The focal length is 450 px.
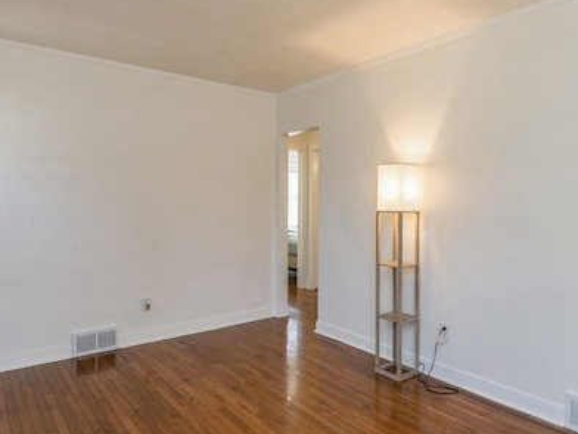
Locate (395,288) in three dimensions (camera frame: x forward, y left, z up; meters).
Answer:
(3.57, -0.87, -0.58)

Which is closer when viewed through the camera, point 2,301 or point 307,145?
point 2,301

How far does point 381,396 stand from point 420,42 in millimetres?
2703

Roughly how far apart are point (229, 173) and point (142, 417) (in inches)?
105

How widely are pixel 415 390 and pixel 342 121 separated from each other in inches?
97.8

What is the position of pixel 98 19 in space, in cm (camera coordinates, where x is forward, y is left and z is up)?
(319, 134, 139)

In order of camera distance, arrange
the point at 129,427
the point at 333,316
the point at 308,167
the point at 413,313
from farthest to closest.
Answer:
the point at 308,167
the point at 333,316
the point at 413,313
the point at 129,427

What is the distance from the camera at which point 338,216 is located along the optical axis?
442 centimetres

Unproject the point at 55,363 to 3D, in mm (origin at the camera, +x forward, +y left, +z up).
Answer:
(3911, 1945, -1226)

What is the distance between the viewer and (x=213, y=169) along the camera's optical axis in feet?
15.8

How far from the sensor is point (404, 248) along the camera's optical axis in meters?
3.65

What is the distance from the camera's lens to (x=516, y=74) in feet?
9.36

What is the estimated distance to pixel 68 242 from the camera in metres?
4.03

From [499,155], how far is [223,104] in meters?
2.96

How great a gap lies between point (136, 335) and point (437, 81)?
353 cm

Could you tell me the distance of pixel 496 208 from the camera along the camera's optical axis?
3.01 meters

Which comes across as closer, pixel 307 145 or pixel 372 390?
pixel 372 390

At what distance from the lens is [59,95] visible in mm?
3943

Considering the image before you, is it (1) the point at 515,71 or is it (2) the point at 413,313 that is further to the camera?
(2) the point at 413,313

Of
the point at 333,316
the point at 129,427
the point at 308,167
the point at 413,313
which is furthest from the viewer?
the point at 308,167

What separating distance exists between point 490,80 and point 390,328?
2.18 meters

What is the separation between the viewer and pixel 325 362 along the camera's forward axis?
12.6 feet

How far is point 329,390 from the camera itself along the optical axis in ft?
10.8
